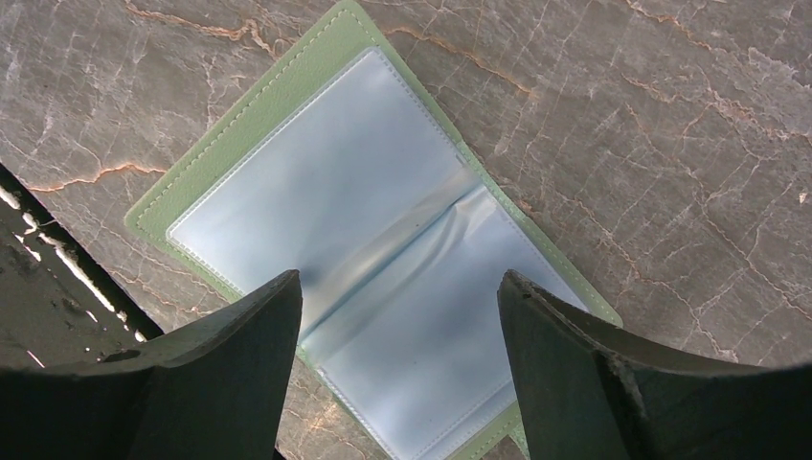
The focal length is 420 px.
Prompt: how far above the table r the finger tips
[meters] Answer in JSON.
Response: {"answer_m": 0.016}

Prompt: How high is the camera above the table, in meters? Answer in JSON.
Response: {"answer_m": 0.164}

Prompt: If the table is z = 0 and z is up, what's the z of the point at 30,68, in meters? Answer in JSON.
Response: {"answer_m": 0.000}

